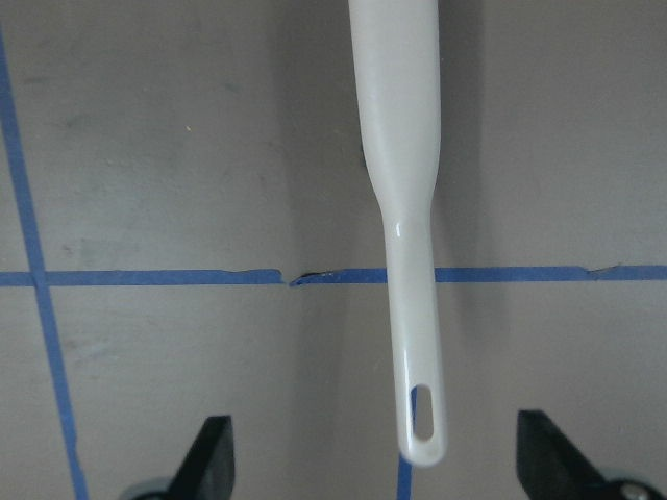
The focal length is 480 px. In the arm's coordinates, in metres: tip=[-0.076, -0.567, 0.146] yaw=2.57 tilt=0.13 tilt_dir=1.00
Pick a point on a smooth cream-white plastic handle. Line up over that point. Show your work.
Smooth cream-white plastic handle: at (394, 31)
Going straight down, the gripper lands at: (355, 286)
Error right in the image ≈ 0.019 m
Error up in the image ≈ 0.139 m
Image right, in the arm's axes = (cos(yaw), sin(yaw)) = (cos(2.57), sin(2.57)) = (-0.841, 0.541)
Image up, in the arm's axes = (-sin(yaw), cos(yaw)) = (-0.541, -0.841)
Move = error right * image right + error up * image up = 0.019 * (-0.841, 0.541) + 0.139 * (-0.541, -0.841) = (-0.091, -0.107) m
New position = tip + move = (-0.076, -0.567) + (-0.091, -0.107) = (-0.167, -0.674) m
Length of the move = sqrt((-0.091)^2 + (-0.107)^2) = 0.140 m
Lined up before moving (within 0.02 m)? 0.140 >= 0.02, so no
